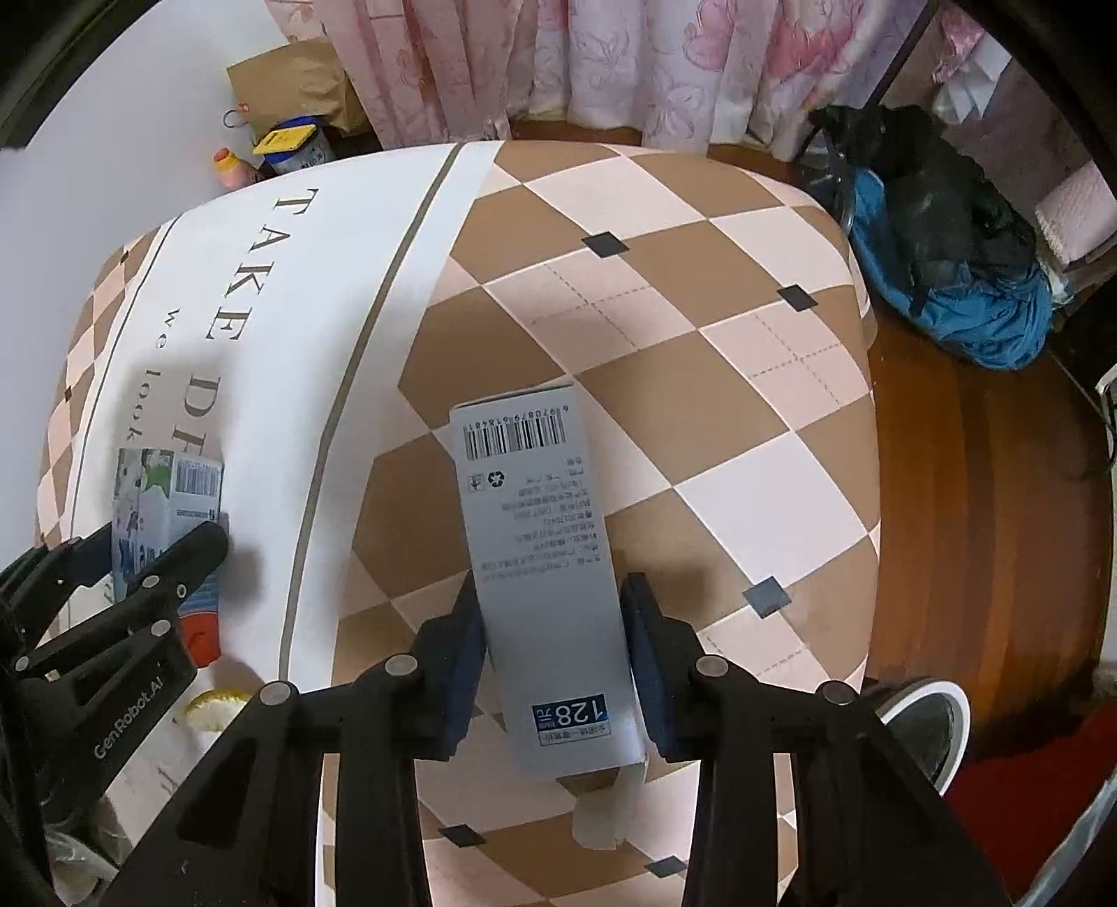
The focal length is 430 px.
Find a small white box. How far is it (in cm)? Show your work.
Pixel: (544, 578)
Edges: (478, 596), (612, 571)
Span in pixels = √((612 − 478)² + (596 − 571)²) = 136 px
Real span ≈ 3.2 cm
Depth = focal length × real span / span in pixels = 430 × 3.2 / 136 = 10.1 cm
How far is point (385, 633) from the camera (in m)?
0.130
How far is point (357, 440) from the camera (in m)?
0.140
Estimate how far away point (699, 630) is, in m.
0.126
